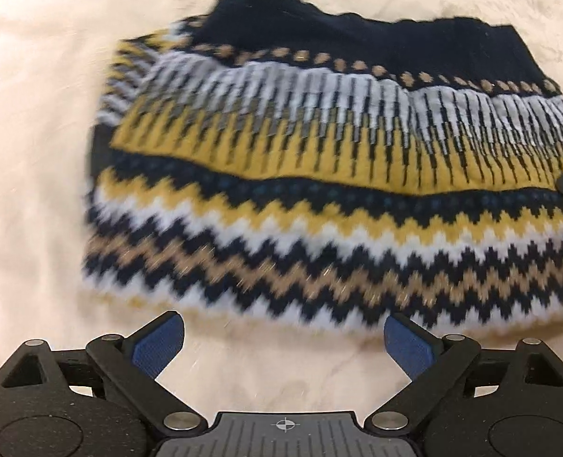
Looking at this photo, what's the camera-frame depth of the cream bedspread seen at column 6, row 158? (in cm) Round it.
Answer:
20 centimeters.
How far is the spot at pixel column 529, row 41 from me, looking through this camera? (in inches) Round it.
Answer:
9 inches.
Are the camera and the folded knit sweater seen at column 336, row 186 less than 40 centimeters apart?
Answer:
Yes.
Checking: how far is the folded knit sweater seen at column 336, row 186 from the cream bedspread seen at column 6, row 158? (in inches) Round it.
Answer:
9 inches.
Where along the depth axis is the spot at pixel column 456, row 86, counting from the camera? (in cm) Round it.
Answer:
21 centimeters.
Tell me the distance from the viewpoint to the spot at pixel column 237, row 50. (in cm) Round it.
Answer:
21 centimeters.
